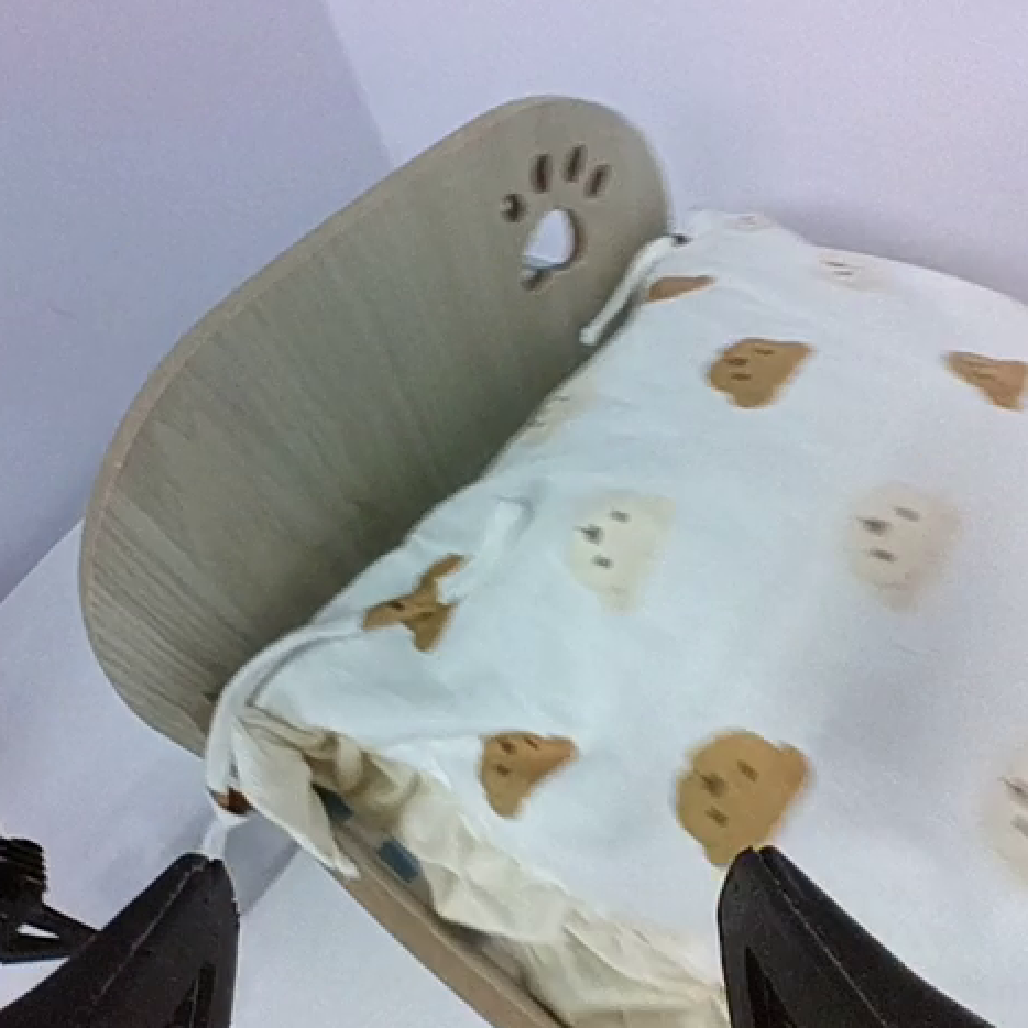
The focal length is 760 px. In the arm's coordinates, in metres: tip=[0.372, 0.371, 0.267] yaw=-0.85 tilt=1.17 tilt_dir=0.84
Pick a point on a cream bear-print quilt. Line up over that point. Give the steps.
Cream bear-print quilt: pixel (830, 582)
Going straight down, the gripper lands at: (615, 975)
Gap right in the image ~ 0.080 m
Gap up in the image ~ 0.092 m
Image right, in the arm's axes = (cos(yaw), sin(yaw)) = (cos(-0.85), sin(-0.85)) = (0.660, -0.751)
Image up, in the arm's axes = (-sin(yaw), cos(yaw)) = (0.751, 0.660)
Move = gap right * image right + gap up * image up = 0.080 * (0.660, -0.751) + 0.092 * (0.751, 0.660) = (0.122, 0.001) m
Goal = tip + move = (0.372, 0.371) + (0.122, 0.001) = (0.494, 0.372) m
Distance to move = sqrt(0.122**2 + 0.001**2) = 0.122 m
Lined up before the move (within 0.02 m)? 0.122 >= 0.02, so no
